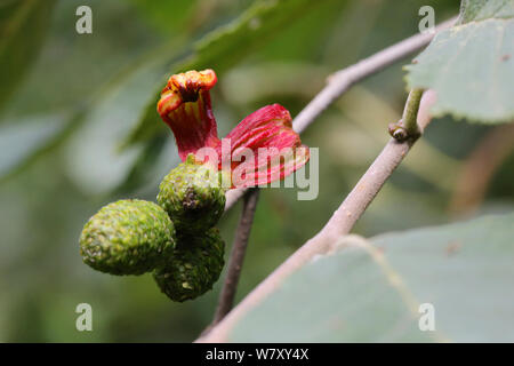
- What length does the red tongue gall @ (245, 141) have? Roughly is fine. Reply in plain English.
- Lengthwise, the red tongue gall @ (245, 141) comes in at around 1 inch.
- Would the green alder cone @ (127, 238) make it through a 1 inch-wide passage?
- Yes.
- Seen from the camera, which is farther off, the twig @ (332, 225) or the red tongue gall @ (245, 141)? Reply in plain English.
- Between the twig @ (332, 225) and the red tongue gall @ (245, 141), the more distant from the lens is the red tongue gall.
